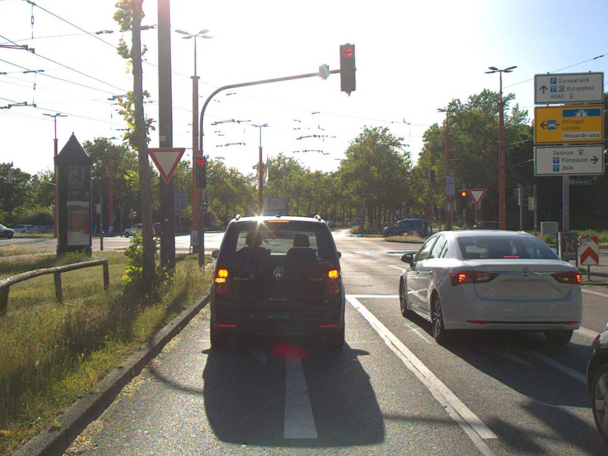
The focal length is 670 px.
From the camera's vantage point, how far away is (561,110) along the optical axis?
22589mm

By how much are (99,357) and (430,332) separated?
5048 mm

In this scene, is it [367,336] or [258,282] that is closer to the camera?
[258,282]

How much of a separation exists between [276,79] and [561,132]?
1065cm

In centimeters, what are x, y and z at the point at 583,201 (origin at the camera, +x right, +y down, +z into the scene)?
(2996, -268, 7253)

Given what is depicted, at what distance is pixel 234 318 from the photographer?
311 inches

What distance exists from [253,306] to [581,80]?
18.4 m

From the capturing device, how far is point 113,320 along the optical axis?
8684 mm

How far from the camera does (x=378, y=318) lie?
11264 millimetres

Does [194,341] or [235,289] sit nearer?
[235,289]

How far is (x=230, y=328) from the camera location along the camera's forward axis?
7918 millimetres

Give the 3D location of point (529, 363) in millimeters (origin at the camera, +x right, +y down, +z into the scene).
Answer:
(2521, 1446, 7545)

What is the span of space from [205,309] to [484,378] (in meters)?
6.25

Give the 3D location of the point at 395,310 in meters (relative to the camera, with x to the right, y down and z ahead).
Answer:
(1.68, 1.44, 12.35)

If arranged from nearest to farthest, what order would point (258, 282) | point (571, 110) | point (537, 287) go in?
point (258, 282), point (537, 287), point (571, 110)

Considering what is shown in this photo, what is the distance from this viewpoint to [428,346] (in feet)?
28.6

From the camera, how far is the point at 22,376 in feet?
19.2

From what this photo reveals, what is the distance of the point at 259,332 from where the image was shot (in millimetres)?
8127

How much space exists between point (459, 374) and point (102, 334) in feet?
13.6

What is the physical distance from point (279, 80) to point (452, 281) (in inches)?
402

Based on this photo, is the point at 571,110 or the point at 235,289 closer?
the point at 235,289

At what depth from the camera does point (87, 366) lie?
6.30 m

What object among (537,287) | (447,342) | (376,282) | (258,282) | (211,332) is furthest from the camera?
(376,282)
